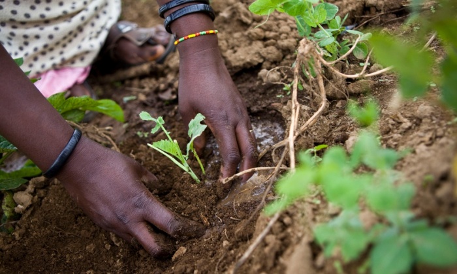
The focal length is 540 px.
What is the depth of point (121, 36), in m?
0.999
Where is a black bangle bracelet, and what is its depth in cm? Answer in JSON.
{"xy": [188, 12], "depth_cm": 74.8}
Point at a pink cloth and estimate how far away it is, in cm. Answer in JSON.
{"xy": [61, 79], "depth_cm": 91.8}
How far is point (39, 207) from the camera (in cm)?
74.0
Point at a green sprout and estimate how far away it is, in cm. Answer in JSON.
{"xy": [173, 144], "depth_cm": 67.6}
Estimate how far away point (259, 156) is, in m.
0.710
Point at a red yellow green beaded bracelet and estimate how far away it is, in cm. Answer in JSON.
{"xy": [195, 35], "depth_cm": 74.7}
